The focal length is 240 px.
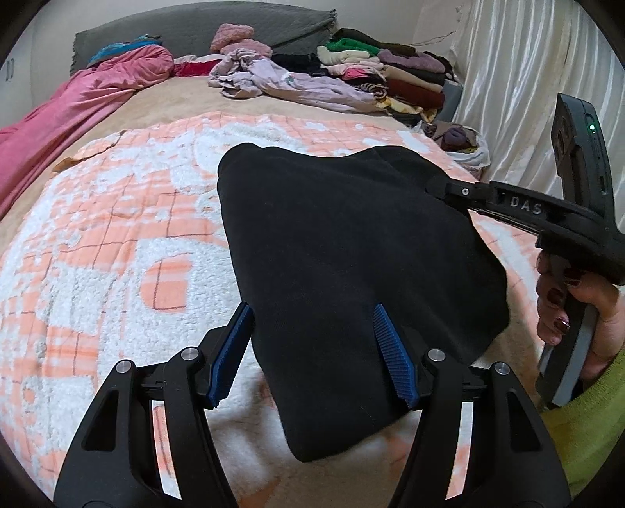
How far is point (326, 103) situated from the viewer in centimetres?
66.0

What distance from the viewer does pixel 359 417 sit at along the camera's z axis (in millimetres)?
90

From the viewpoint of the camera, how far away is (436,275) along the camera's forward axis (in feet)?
0.497

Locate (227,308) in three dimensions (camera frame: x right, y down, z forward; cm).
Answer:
(-6.5, 4.5, 17.3)

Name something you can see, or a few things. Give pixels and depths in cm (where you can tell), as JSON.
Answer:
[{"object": "orange-and-white blanket", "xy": [116, 250], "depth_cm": 17.8}, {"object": "black garment", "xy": [351, 250], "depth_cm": 14.9}, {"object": "grey headboard", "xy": [195, 27]}, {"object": "pink quilt", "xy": [78, 105]}, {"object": "white curtain", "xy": [527, 78]}]

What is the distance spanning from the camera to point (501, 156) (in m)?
1.076

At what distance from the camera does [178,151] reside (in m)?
0.324

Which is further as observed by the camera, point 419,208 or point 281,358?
point 419,208

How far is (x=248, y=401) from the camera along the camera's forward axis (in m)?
0.128

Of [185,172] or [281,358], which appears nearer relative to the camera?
[281,358]

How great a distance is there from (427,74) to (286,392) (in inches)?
79.18

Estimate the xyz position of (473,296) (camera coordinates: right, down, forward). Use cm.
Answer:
(12.0, 3.5, 14.7)

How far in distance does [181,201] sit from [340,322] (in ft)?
0.740

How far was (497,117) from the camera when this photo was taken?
1130 mm

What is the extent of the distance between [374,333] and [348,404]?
3.7 centimetres

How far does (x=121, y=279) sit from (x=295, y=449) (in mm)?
190

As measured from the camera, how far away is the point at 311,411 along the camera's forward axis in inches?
3.69

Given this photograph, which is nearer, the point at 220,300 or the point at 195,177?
the point at 220,300
